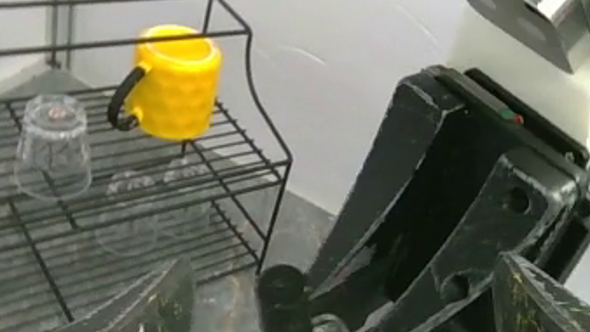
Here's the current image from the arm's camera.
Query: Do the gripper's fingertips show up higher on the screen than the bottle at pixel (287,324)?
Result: Yes
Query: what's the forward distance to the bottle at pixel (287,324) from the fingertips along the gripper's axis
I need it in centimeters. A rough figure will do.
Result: 1 centimeter
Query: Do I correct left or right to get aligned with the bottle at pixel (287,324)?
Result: Left
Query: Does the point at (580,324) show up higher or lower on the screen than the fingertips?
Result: Lower
